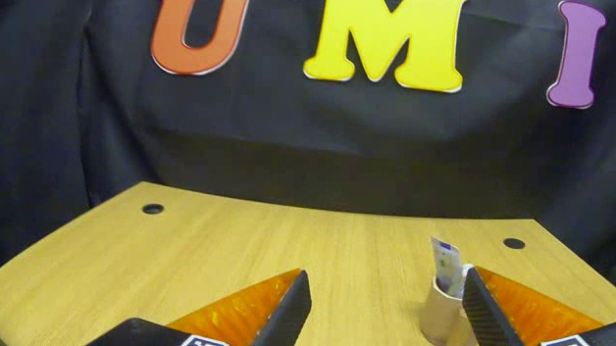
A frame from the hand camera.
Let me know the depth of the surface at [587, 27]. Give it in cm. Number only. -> 35.7
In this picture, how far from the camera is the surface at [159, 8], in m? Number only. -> 0.500
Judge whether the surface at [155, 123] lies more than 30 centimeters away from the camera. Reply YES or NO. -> YES
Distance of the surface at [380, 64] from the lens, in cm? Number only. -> 47.9
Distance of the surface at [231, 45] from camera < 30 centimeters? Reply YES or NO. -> NO
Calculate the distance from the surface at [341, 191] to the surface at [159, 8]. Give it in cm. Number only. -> 55.7
